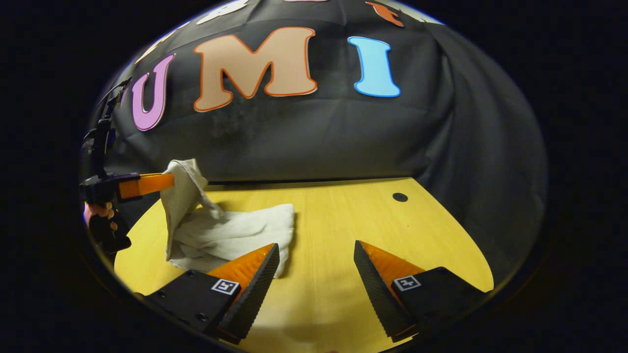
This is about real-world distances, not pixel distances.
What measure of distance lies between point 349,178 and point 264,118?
1.108ft

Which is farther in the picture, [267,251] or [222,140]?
[222,140]

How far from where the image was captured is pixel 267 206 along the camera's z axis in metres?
0.433

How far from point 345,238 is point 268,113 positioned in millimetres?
388

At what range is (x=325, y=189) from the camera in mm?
504

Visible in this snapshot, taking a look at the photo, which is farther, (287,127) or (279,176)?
(279,176)

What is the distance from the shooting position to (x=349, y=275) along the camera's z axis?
0.786ft

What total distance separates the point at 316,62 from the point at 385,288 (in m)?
0.471

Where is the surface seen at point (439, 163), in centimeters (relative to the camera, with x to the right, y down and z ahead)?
(52.0, -7.8, 50.0)

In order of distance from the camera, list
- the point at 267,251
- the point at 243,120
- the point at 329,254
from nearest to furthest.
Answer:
the point at 267,251 → the point at 329,254 → the point at 243,120

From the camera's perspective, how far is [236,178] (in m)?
0.457

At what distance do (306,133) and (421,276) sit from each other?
0.399 meters

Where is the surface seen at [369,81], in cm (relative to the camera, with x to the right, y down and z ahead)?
(14.8, -30.3, 32.7)

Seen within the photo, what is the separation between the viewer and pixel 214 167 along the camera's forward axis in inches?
16.57

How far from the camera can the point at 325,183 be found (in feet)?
1.760

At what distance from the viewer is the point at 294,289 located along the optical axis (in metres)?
0.213

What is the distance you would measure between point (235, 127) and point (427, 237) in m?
0.597

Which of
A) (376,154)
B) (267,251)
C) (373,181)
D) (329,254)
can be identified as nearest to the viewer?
(267,251)

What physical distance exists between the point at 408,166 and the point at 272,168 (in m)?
0.462

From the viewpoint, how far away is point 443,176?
1.726 feet

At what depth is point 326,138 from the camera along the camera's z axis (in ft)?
1.321

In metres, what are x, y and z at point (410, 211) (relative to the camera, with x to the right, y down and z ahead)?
(0.287, 0.106, 0.401)

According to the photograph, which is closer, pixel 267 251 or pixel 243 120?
pixel 267 251
